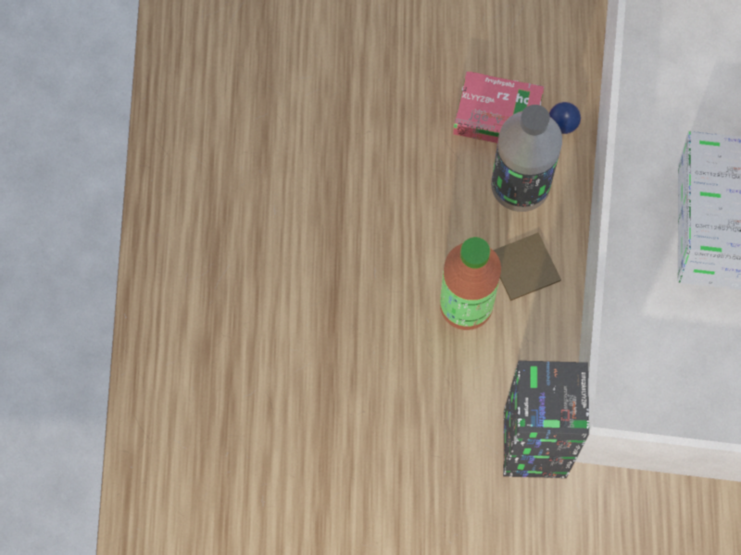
**Question:** What margin of depth does the ball @ column 566, row 117 have over the box @ column 546, row 419? No need to be exact. Don't use digits.
**Answer:** Twenty-eight centimetres.

**Question:** Work out how far the bottle @ column 470, row 284 is from the camera's viewpoint. No need to be exact. Don't use digits.
**Answer:** One hundred sixty-two centimetres.

**Question:** In this picture, how far from the camera is the spot at column 245, row 175? No need to be exact. Don't use digits.
**Answer:** One hundred eighty-one centimetres.

**Question:** If you measured straight from the box @ column 546, row 419 to the bottle @ column 470, row 284 with a ruler, what would you get? No need to be exact. Don't use digits.
**Answer:** Eighteen centimetres.

**Question:** Work out how far the spot at column 147, row 167 is from the camera's viewpoint. No need to be exact. Don't use digits.
**Answer:** One hundred eighty-one centimetres.

**Question:** In this picture, how far from the camera is the spot at column 135, row 77? No need to be exact. Don't use digits.
**Answer:** One hundred eighty-five centimetres.

